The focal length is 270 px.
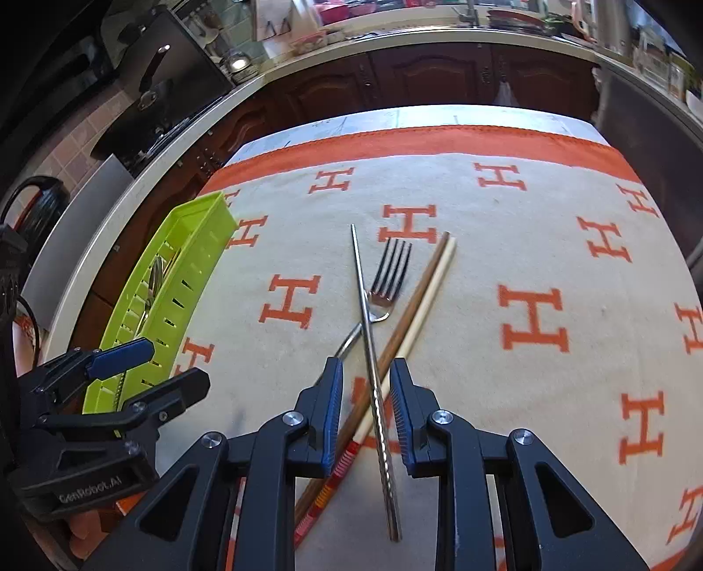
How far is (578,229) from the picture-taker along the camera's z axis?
0.164 metres

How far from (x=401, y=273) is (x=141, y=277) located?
1.015 feet

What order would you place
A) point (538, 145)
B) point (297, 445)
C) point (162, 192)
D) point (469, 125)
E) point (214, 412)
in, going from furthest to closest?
point (162, 192)
point (469, 125)
point (538, 145)
point (214, 412)
point (297, 445)

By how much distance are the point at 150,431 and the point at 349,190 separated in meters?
0.254

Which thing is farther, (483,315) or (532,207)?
(532,207)

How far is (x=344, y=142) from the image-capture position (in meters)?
0.317

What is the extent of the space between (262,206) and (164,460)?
0.288 metres

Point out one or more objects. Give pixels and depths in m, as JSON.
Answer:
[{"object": "steel chopstick", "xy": [369, 343], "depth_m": 0.164}, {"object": "fork", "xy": [380, 300], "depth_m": 0.180}]

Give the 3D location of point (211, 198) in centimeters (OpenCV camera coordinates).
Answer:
(-17.5, -11.8, 25.9)

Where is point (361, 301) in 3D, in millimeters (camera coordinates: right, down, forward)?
(-1, 0, 181)

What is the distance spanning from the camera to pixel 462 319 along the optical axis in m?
0.159

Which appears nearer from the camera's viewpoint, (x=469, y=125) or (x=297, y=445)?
(x=297, y=445)

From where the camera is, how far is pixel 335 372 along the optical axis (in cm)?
10.7

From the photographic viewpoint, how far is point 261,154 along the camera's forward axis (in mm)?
376

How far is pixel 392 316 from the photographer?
0.173 metres

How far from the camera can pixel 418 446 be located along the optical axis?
0.231 feet

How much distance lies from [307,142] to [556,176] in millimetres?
334

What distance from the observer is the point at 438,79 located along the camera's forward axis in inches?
22.93
